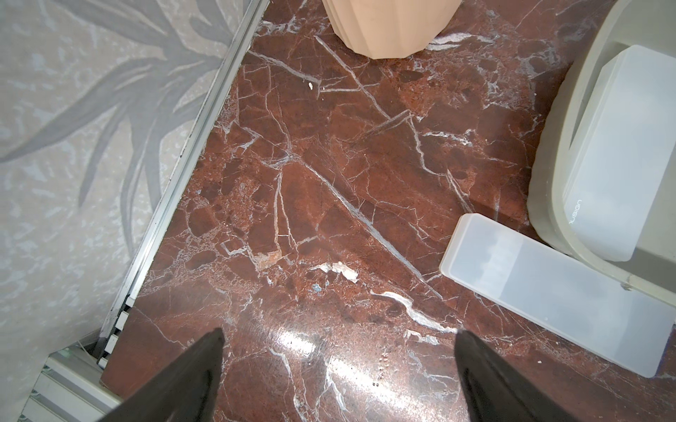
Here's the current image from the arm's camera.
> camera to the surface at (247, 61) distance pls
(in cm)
30.7
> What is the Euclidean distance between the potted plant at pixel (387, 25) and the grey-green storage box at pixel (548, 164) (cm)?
19.1
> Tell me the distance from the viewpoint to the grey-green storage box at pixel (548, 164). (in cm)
21.5
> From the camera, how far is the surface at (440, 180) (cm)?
27.0
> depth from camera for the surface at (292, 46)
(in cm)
30.3
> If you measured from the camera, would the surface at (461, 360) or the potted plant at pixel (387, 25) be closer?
surface at (461, 360)
